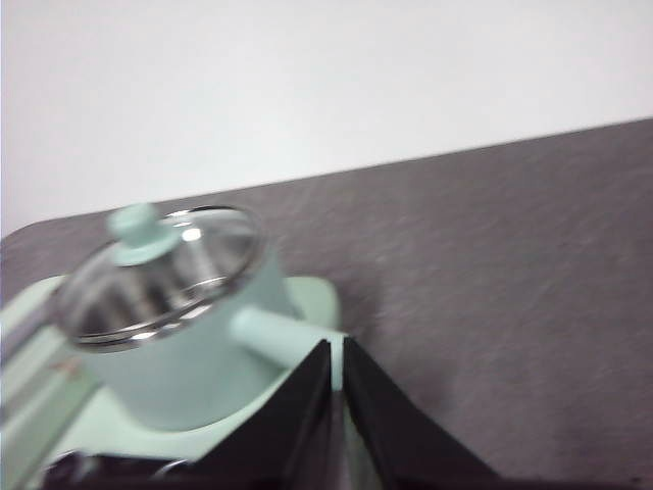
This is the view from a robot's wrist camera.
Query: Tell me the distance between the spot at pixel <76, 244> and the spot at pixel <501, 399>. Use millimetres. Number only.
Result: 778
Query: what depth is the spot at pixel <113, 245> at
Use millimetres. Number only.
Result: 374
Query: Guess how far the spot at pixel <260, 460> is from the lens. Use millimetres. Number only.
Result: 70
Query: Compute the depth of the spot at pixel <501, 399> in camera coordinates. Use millimetres. Number only.
Result: 335
Query: How long would a straight line from the spot at pixel <113, 245> to the spot at pixel <316, 40> be? Use millimetres. Number only.
Result: 473
Query: The spot at pixel <38, 201> vs the spot at pixel <316, 40>: how much deeper into the scene is the first? Use millimetres. Number only.
Result: 282
